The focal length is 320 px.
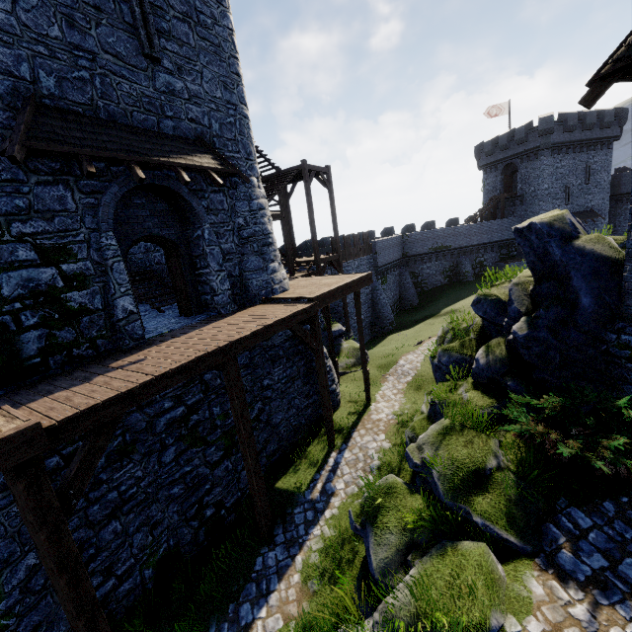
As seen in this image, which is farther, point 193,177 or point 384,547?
point 193,177

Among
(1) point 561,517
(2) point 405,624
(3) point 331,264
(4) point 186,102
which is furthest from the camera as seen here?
(3) point 331,264

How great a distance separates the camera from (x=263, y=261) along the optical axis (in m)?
12.5

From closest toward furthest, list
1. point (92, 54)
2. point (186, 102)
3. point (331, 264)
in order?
1. point (92, 54)
2. point (186, 102)
3. point (331, 264)

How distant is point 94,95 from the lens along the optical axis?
25.2 ft

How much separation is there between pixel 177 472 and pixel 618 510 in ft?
31.5

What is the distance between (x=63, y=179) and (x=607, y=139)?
171 ft

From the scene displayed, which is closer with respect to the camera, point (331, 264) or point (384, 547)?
point (384, 547)

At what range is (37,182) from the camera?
6789 mm

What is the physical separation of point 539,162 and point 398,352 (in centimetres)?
3216

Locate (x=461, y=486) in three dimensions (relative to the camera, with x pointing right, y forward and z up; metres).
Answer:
(2.94, 6.39, -3.44)

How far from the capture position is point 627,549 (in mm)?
4926

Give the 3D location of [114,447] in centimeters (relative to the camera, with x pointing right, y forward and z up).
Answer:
(-483, 756, -315)

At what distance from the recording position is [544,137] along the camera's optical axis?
34938mm

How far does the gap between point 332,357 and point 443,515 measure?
10202 mm

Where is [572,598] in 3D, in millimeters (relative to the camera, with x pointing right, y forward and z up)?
(3722, 4590, -4109)

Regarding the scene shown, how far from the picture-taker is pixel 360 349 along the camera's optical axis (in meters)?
14.4

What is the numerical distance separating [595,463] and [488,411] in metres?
2.50

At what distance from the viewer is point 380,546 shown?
6.42m

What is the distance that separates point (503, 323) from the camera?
9820 mm

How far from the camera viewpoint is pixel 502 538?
554 cm

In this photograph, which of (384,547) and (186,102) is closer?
(384,547)

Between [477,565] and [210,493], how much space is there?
719 centimetres
